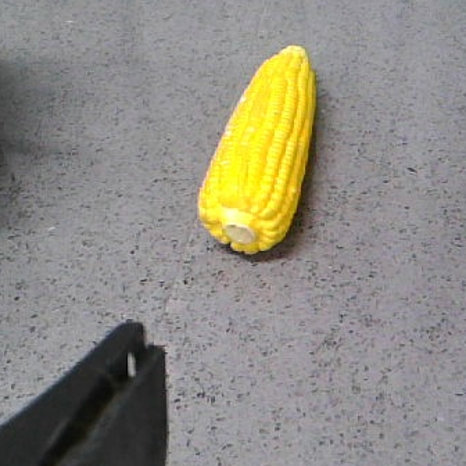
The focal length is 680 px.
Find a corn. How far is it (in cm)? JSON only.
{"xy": [247, 203], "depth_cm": 34.4}
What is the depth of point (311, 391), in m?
0.310
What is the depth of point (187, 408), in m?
0.306
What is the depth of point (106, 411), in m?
0.089
